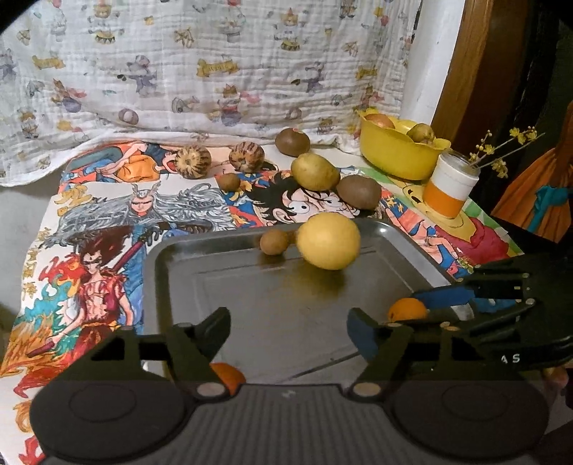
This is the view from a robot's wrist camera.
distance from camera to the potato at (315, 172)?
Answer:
36.1 cm
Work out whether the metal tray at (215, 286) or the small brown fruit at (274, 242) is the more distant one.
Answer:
the small brown fruit
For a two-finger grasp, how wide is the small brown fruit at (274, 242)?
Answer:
3.0 cm
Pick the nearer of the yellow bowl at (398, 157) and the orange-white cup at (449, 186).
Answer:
the orange-white cup
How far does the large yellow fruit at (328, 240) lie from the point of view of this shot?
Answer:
23.3 cm
